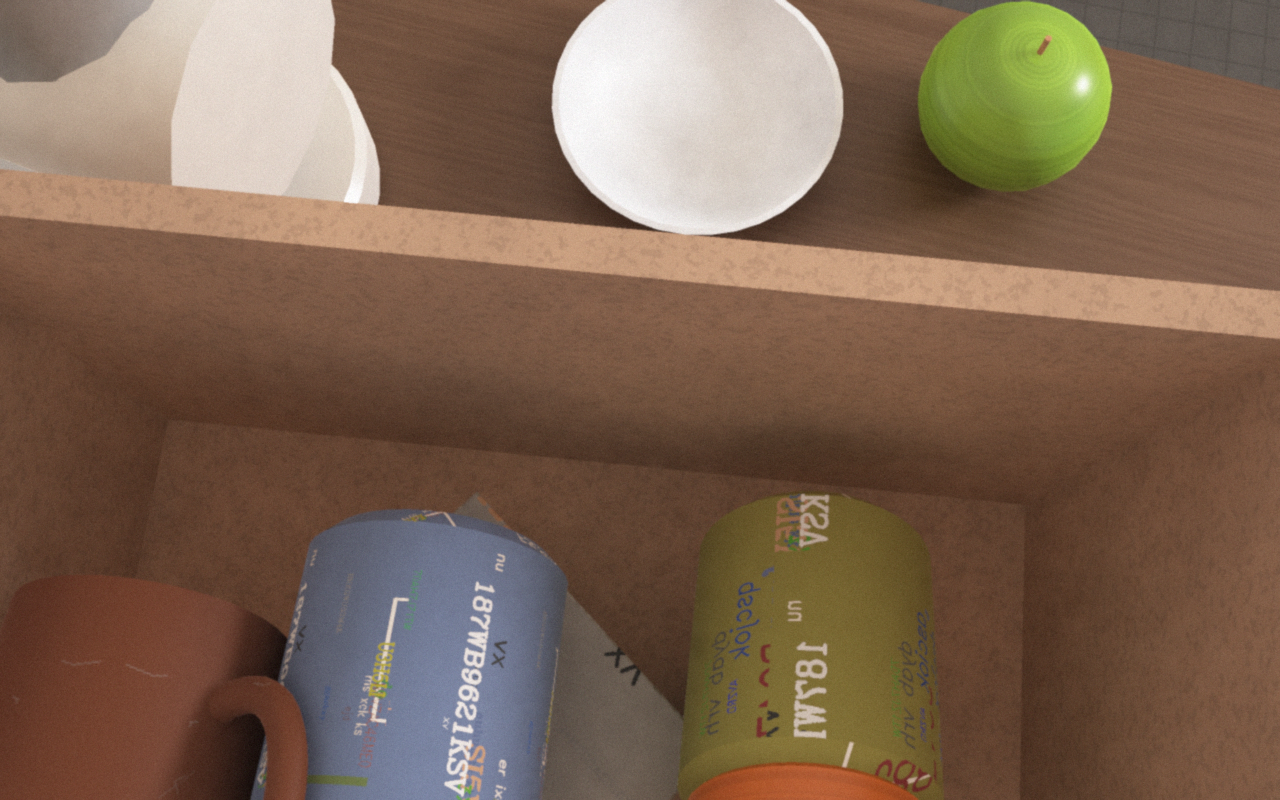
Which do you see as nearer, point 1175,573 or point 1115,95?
point 1175,573

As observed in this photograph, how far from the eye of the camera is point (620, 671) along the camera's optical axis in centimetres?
40.2

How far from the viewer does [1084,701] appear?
408 mm

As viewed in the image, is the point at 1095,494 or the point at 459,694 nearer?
the point at 459,694

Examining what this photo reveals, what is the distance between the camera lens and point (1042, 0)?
51.24 inches

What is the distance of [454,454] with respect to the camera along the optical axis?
1.640 ft

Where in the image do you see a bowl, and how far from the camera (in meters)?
[697, 110], 0.540 meters

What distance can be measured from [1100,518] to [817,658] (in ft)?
0.423

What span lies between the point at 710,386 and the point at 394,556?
4.31 inches

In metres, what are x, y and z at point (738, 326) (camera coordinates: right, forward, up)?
(0.026, 0.317, 0.019)

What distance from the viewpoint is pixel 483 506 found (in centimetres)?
41.6

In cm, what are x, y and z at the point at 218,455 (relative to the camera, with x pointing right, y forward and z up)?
(-17.4, 49.9, -2.3)

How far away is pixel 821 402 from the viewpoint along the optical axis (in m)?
0.379

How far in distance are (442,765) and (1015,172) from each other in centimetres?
33.0

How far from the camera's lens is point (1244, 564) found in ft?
1.011

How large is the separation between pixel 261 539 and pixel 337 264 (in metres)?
0.223

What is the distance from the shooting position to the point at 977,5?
129.9 centimetres

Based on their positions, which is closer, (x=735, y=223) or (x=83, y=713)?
(x=83, y=713)
